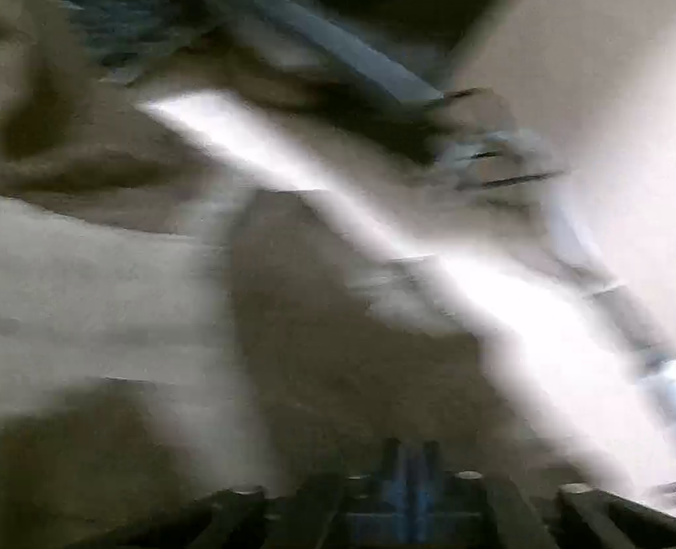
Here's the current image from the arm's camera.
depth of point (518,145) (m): 0.368
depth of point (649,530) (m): 0.062
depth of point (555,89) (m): 0.342
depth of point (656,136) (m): 0.316
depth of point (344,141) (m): 0.331
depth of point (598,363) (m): 0.284
